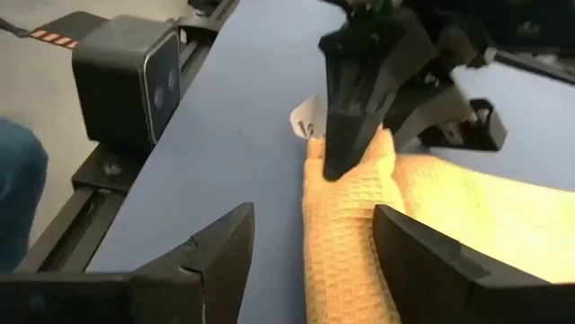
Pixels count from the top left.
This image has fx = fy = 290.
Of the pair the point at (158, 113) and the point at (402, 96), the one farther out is the point at (402, 96).
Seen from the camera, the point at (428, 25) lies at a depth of 6.4 in.
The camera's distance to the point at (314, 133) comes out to 6.6 in.
